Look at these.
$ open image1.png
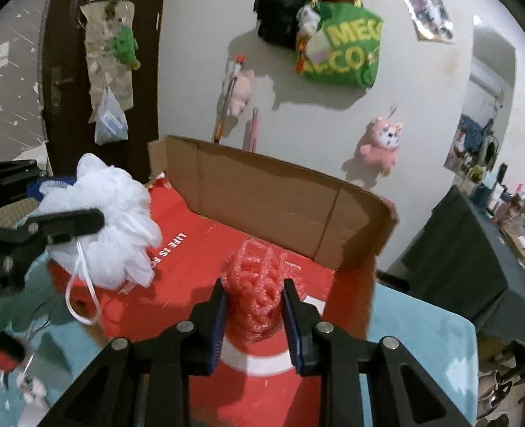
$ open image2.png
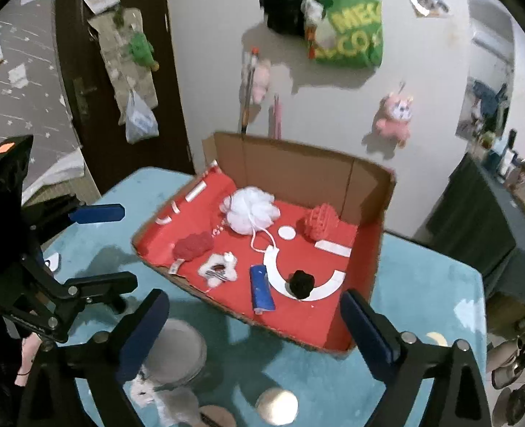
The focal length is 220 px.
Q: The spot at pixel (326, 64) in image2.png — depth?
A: 32.2 inches
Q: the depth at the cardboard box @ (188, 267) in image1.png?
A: 11.4 inches
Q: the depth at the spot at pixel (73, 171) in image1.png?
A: 34.9 inches
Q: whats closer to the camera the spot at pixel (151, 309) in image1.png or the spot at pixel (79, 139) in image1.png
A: The spot at pixel (151, 309) in image1.png
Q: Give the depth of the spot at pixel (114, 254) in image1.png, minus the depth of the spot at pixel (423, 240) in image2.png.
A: -41.7 inches
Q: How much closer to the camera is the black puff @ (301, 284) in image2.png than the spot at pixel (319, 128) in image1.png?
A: 27.7 inches
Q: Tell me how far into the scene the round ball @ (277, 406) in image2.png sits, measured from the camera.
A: 5.6 inches
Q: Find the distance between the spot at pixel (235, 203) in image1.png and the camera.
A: 13.4 inches
